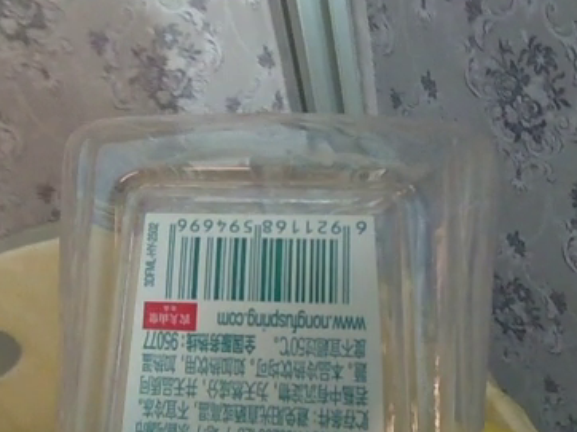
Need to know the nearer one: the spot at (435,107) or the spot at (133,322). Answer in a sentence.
The spot at (133,322) is nearer the lens.

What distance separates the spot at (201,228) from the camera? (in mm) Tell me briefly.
Around 74 mm.

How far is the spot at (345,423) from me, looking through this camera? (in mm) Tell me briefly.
About 68 mm.

